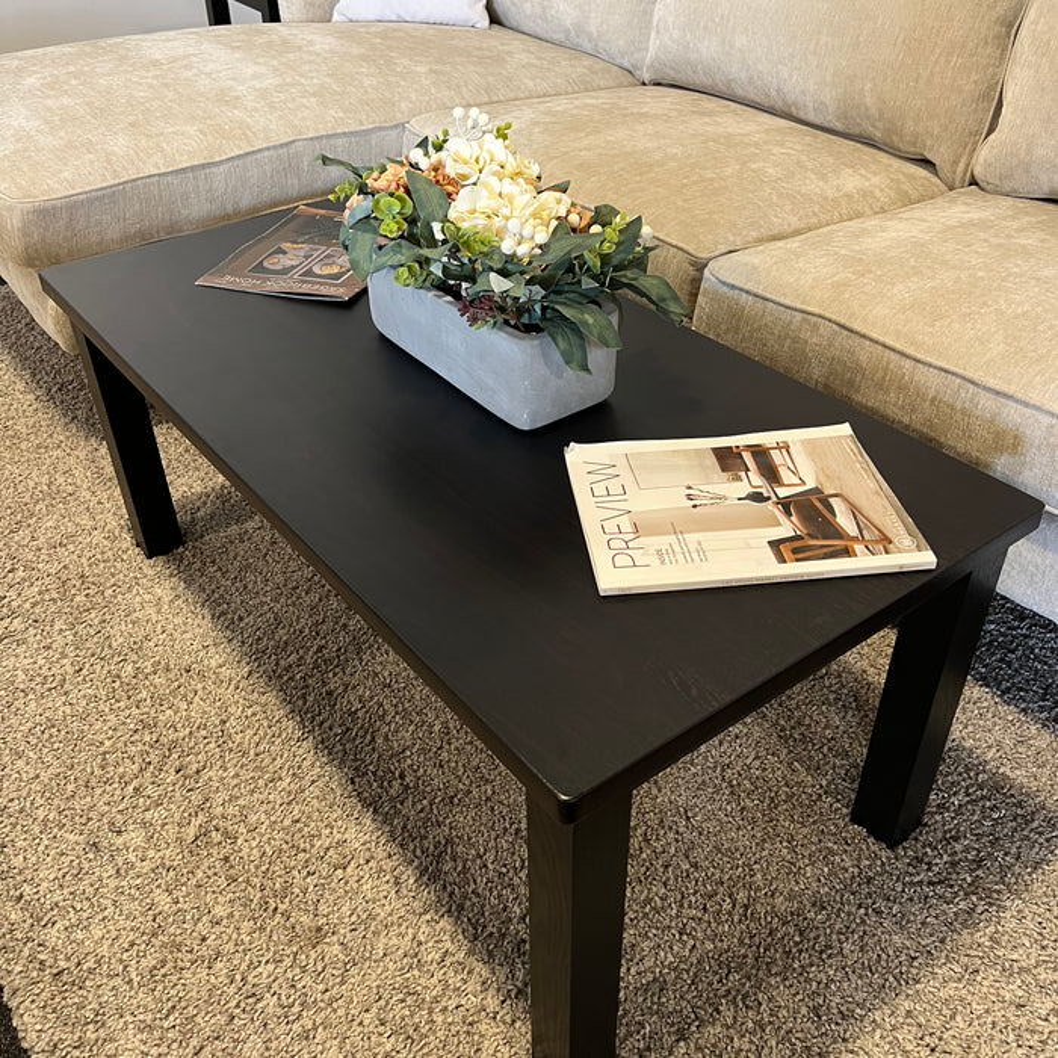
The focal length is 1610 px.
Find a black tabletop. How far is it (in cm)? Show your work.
Location: (505, 511)
Endpoints: (44, 277), (845, 647)
Apparent size = sqrt((845 - 44)^2 + (647 - 277)^2) = 882 px
Actual size ≈ 77.8 cm
Depth = focal length * actual size / apparent size = 1610 * 77.8 / 882 = 142.0 cm
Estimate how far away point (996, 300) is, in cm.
171.1
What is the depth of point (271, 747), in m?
1.723
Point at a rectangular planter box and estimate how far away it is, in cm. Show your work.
Location: (488, 357)
Endpoints: (371, 303), (597, 402)
Apparent size = sqrt((597 - 371)^2 + (402 - 303)^2) = 247 px
Actual size ≈ 23.3 cm
Depth = focal length * actual size / apparent size = 1610 * 23.3 / 247 = 151.9 cm
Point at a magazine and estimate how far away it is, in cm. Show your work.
Location: (738, 511)
Endpoints: (578, 508), (907, 514)
Apparent size = sqrt((907 - 578)^2 + (514 - 508)^2) = 329 px
Actual size ≈ 28.4 cm
Depth = focal length * actual size / apparent size = 1610 * 28.4 / 329 = 139.0 cm
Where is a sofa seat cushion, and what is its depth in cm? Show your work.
Location: (705, 168)
Endpoints: (410, 123), (945, 191)
Apparent size = sqrt((945 - 410)^2 + (191 - 123)^2) = 539 px
Actual size ≈ 70.4 cm
Depth = focal length * actual size / apparent size = 1610 * 70.4 / 539 = 210.3 cm
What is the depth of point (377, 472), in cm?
147.3
